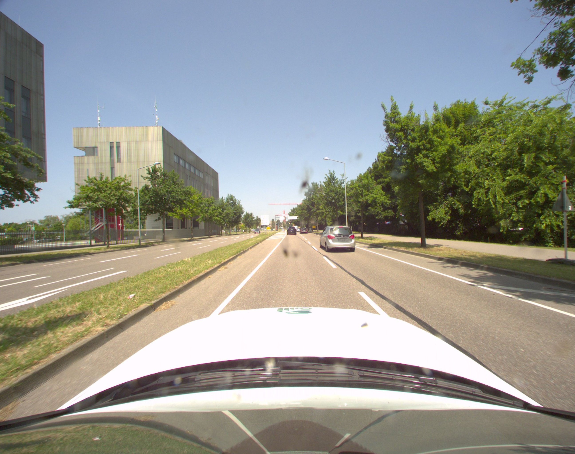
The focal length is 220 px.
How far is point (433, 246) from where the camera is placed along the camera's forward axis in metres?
12.5

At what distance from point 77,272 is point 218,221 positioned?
62.2m

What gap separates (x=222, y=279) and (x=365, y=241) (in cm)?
1421

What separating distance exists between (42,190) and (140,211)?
14.0 m

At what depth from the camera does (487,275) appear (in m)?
6.32

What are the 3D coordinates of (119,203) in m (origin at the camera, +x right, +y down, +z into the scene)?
(-17.55, -2.22, 21.96)

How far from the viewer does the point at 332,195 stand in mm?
29047

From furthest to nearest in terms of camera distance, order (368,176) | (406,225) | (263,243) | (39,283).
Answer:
(406,225) → (368,176) → (263,243) → (39,283)

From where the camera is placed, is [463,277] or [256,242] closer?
[463,277]

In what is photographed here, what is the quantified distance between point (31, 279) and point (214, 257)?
20.3 ft

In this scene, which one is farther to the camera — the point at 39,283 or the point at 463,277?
the point at 39,283

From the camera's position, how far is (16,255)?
60.8ft

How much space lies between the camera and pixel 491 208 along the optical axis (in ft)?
51.9

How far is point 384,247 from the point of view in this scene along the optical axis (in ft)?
46.5

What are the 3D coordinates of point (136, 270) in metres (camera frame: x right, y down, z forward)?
(-6.06, 1.71, 8.42)

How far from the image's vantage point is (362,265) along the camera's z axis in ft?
27.2

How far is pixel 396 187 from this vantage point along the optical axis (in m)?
12.3

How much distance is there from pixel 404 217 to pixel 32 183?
31.8 meters

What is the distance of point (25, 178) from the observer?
14.0 meters

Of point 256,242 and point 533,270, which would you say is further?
point 256,242

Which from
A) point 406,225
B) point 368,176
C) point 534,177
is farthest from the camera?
point 406,225

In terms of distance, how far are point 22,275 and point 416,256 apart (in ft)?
55.8

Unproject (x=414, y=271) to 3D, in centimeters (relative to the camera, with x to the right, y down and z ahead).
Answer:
(402, 147, 706)
